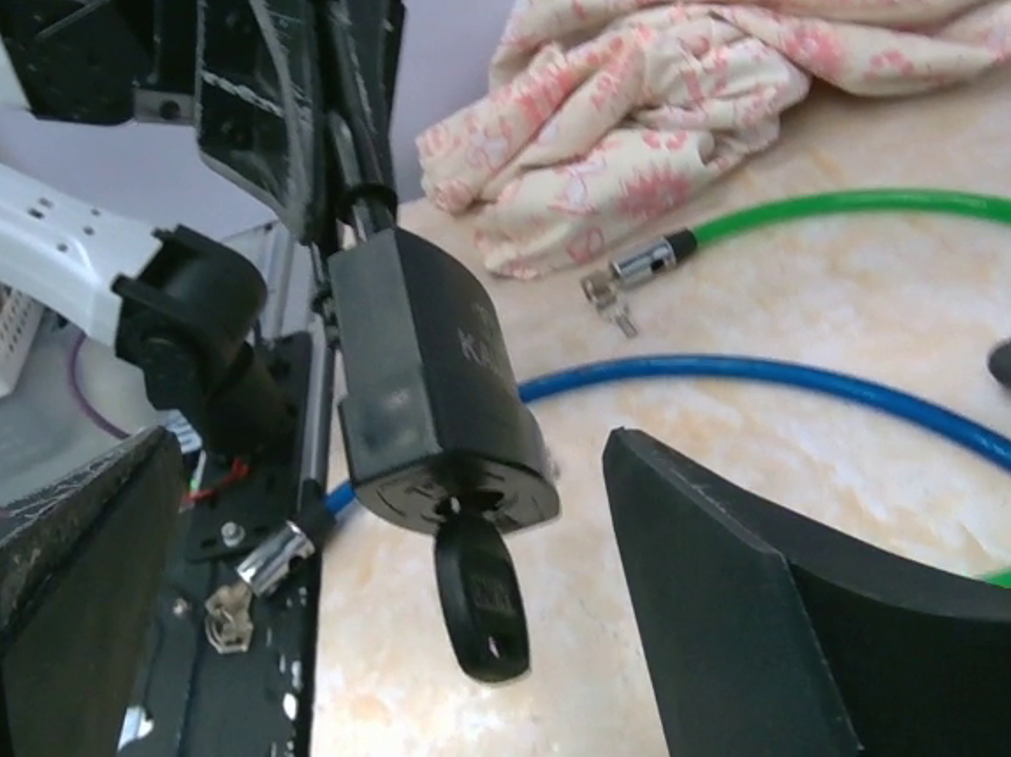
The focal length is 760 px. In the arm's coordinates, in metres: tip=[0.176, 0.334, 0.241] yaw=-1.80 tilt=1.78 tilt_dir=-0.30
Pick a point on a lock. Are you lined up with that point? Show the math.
Lock: at (431, 371)
Where the gripper would land if lowered vertically: (400, 445)
Error right in the picture ≈ 0.013 m
Error up in the picture ≈ -0.006 m, after correcting for the viewing angle (in raw pixels, the point is above the landing spot)
Picture right, in the arm's axes = (cos(yaw), sin(yaw)) = (cos(-1.80), sin(-1.80)) = (-0.227, -0.974)
Picture up, in the arm's axes = (-sin(yaw), cos(yaw)) = (0.974, -0.227)
Move = error right * picture right + error up * picture up = 0.013 * (-0.227, -0.974) + (-0.006) * (0.974, -0.227) = (-0.009, -0.011) m
Target = tip + move = (0.176, 0.334) + (-0.009, -0.011) = (0.167, 0.323) m
Distance to move = sqrt((-0.009)^2 + (-0.011)^2) = 0.014 m
Lined up (within 0.02 m)? 0.014 < 0.02, so yes
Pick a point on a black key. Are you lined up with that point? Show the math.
Black key: at (480, 589)
Where the gripper would land if lowered vertically: (400, 445)
Error right in the picture ≈ 0.011 m
Error up in the picture ≈ -0.030 m
Picture right, in the arm's axes = (cos(yaw), sin(yaw)) = (cos(-1.80), sin(-1.80)) = (-0.227, -0.974)
Picture up, in the arm's axes = (-sin(yaw), cos(yaw)) = (0.974, -0.227)
Move = error right * picture right + error up * picture up = 0.011 * (-0.227, -0.974) + (-0.030) * (0.974, -0.227) = (-0.032, -0.004) m
Target = tip + move = (0.176, 0.334) + (-0.032, -0.004) = (0.144, 0.330) m
Distance to move = sqrt((-0.032)^2 + (-0.004)^2) = 0.032 m
Lined up (within 0.02 m)? 0.032 >= 0.02, so no
